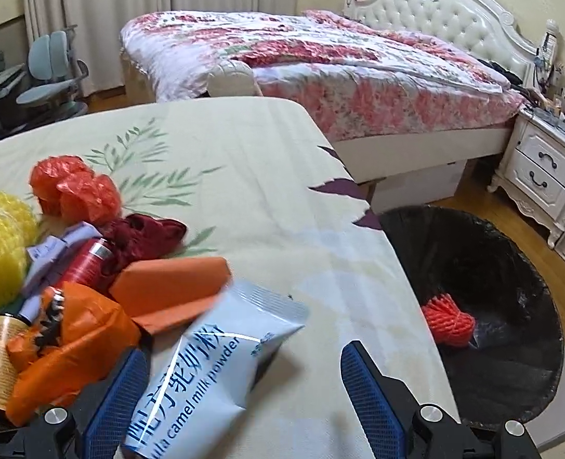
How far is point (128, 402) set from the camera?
8.2cm

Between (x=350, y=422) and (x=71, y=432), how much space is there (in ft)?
0.36

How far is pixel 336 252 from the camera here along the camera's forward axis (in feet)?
0.64

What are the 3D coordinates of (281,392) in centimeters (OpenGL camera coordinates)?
(0.1, -6.9, -12.5)

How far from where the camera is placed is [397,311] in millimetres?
168

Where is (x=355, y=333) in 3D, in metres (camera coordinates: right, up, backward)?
(0.038, -0.052, -0.153)

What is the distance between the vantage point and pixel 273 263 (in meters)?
0.18

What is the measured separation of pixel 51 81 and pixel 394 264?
2696mm

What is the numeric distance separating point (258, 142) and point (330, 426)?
246mm

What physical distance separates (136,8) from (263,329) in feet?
9.74

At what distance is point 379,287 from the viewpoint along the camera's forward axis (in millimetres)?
179

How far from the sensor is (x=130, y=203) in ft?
0.69

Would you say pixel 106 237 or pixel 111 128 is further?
pixel 111 128

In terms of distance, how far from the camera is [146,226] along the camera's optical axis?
0.16 m

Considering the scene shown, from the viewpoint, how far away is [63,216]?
0.568 ft

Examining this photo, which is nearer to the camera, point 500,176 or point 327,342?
point 327,342

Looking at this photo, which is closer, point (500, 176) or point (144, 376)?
point (144, 376)

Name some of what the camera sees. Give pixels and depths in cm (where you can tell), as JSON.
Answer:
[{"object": "red foam net", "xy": [449, 322]}, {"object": "black-lined bin", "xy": [493, 304], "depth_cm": 34.5}, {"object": "white nightstand", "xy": [550, 174]}, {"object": "white milk powder pouch", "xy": [207, 377], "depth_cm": 10.2}, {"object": "orange wrapper", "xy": [72, 343], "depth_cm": 9.1}]
